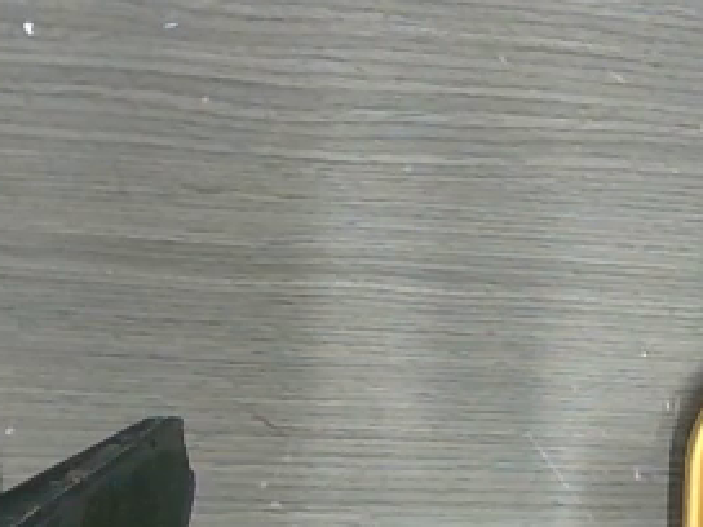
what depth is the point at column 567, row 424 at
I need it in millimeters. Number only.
289

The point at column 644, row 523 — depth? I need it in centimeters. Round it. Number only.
29

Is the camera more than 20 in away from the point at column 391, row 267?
no

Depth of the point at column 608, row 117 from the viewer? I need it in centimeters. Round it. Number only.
30

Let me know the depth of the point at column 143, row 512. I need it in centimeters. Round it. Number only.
13

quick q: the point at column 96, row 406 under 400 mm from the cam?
yes

